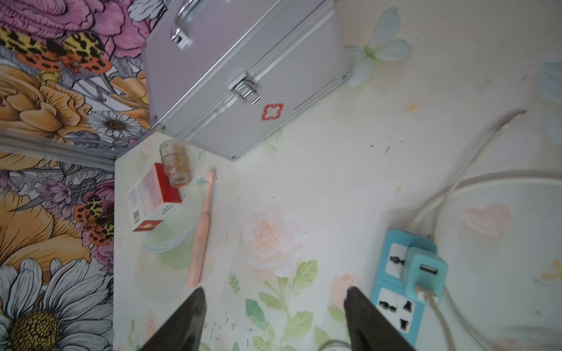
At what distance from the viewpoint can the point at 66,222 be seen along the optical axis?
0.563m

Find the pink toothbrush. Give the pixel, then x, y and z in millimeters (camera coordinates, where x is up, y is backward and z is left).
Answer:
(202, 230), at (-89, -398, 149)

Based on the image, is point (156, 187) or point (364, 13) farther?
point (156, 187)

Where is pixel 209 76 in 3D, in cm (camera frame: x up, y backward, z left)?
(11.5, -22.7, 7.7)

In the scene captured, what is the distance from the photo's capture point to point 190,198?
453mm

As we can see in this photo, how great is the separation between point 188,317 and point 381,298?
0.232 meters

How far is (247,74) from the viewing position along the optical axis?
0.239 meters

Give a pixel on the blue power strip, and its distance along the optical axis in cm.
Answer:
[395,304], 22.1 cm

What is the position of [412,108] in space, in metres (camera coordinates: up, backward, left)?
(0.093, -0.263, -0.183)

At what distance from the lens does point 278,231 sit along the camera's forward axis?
33.7 centimetres

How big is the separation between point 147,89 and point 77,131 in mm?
469

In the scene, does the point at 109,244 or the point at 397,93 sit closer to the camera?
the point at 397,93

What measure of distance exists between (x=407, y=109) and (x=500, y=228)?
0.530ft

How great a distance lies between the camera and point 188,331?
0.246ft

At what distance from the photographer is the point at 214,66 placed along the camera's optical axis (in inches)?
8.60

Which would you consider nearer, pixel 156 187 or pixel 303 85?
pixel 303 85

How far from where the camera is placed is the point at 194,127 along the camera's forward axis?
0.287m

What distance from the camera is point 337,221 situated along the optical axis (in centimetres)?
29.1

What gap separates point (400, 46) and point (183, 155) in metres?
0.444
